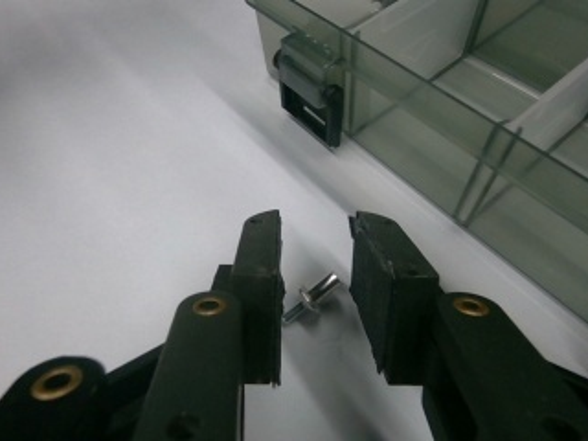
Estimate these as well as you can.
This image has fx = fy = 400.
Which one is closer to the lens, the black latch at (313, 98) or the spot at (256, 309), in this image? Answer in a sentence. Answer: The spot at (256, 309) is closer to the camera.
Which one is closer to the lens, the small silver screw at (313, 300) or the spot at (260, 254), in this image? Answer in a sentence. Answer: The spot at (260, 254) is closer to the camera.
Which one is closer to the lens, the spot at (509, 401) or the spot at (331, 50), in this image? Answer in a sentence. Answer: The spot at (509, 401) is closer to the camera.
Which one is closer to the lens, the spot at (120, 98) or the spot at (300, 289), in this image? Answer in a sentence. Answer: The spot at (300, 289) is closer to the camera.
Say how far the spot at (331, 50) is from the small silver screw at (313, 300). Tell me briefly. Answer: Somewhere around 70 mm.
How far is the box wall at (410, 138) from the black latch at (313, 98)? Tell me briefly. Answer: Looks like 32 mm.
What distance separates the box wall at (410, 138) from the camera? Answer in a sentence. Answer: I'd estimate 112 mm.
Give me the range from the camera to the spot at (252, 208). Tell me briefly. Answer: Maybe 131 mm.
